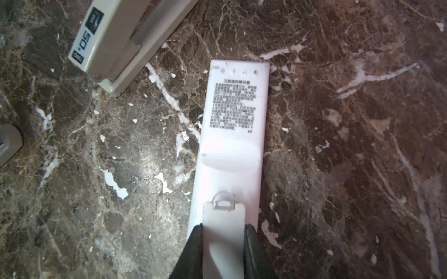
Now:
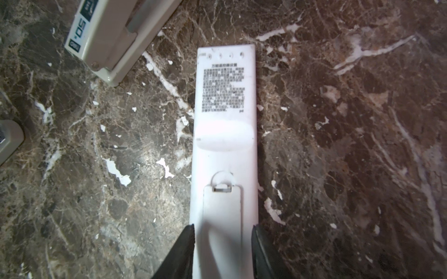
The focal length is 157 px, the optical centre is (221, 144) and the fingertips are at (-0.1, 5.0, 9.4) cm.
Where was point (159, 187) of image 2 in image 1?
[156, 202]
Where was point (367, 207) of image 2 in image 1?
[365, 235]
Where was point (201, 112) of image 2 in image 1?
[209, 127]
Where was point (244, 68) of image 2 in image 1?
[256, 87]
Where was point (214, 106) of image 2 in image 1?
[222, 123]
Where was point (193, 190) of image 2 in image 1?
[194, 206]
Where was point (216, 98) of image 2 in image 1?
[225, 114]
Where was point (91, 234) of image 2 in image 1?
[85, 246]
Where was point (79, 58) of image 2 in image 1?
[82, 69]
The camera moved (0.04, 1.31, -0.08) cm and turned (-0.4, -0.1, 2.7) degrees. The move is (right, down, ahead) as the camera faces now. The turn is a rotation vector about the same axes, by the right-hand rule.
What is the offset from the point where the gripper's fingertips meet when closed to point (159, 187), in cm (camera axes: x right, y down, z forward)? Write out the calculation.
In image 1: (156, 202)
Lens distortion: small
With the camera's turn undone = (156, 202) rotated by (0.4, 0.1, -2.7) degrees = (159, 204)
Shift in y = 204 - 187 = 17 px
Pixels from centre = 204 - 144 = 60 px
Depth = (focal length * move down - pixels from centre * move ahead) / shift = (157 * 1.31 - 60 * (-0.08)) / 17 = (205.67 - (-4.8)) / 17 = 210.47 / 17 = 12.4 cm
Right of the camera: about -4.9 cm
Down from the camera: about 3.2 cm
From the fingertips = (right, down, depth) - fingertips = (-4.9, 3.2, 12.4) - (-0.1, 5.0, 9.4) = (-4.8, -1.8, 3.0) cm
Is that point where the fingertips would close? no
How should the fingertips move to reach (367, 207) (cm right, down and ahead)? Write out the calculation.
In image 1: (365, 235)
Lens distortion: small
With the camera's turn undone = (365, 235) rotated by (0.4, 0.1, -2.7) degrees = (369, 227)
Shift in y = 227 - 207 = 20 px
Pixels from centre = 227 - 144 = 83 px
Depth = (focal length * move down - pixels from centre * move ahead) / shift = (157 * 1.31 - 83 * (-0.08)) / 20 = (205.67 - (-6.64)) / 20 = 212.31 / 20 = 10.6 cm
Right of the camera: about 9.9 cm
Down from the camera: about 4.0 cm
From the fingertips = (right, down, depth) - fingertips = (9.9, 4.0, 10.6) - (-0.1, 5.0, 9.4) = (10.0, -1.0, 1.2) cm
Is that point where the fingertips would close? no
